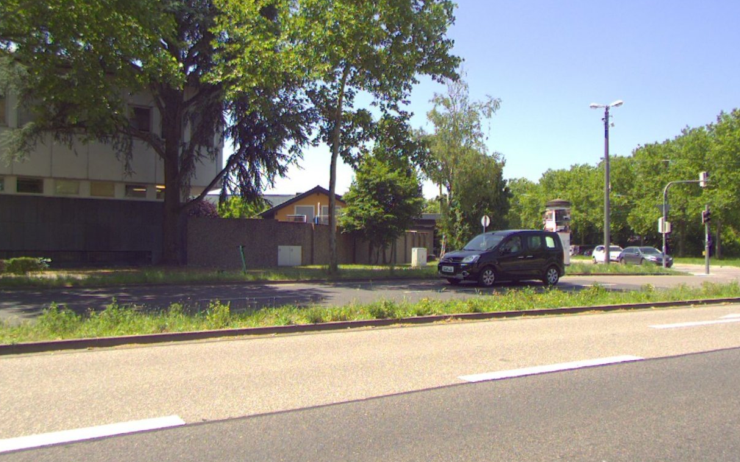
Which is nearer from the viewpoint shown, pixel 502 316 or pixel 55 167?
pixel 502 316

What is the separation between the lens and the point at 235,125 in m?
24.8

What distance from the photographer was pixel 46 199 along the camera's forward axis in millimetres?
24436

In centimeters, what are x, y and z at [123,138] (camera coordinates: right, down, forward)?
(-1108, -399, 2585)

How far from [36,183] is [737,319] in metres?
24.9

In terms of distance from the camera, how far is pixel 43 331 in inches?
297

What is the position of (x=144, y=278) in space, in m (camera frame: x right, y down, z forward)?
(-6.35, 1.29, 16.25)

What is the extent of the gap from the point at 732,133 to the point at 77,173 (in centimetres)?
6375

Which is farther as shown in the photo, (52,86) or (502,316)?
(52,86)

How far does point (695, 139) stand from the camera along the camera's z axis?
244 feet

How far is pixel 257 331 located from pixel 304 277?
34.5 ft

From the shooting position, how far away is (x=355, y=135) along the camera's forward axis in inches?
866

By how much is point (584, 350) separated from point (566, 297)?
541 cm

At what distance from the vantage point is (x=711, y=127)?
69.1 metres

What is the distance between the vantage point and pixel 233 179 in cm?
2526

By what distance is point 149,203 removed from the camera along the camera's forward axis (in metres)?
27.1

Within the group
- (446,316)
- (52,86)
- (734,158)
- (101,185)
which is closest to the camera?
(446,316)

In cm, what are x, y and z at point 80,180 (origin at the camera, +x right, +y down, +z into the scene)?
(-1285, -218, 2534)

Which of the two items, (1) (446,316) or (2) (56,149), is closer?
(1) (446,316)

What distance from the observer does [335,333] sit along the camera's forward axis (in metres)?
8.87

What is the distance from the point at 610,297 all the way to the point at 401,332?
709 cm

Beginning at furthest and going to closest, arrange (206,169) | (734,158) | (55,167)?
1. (734,158)
2. (206,169)
3. (55,167)

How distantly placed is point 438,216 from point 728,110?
39.6m
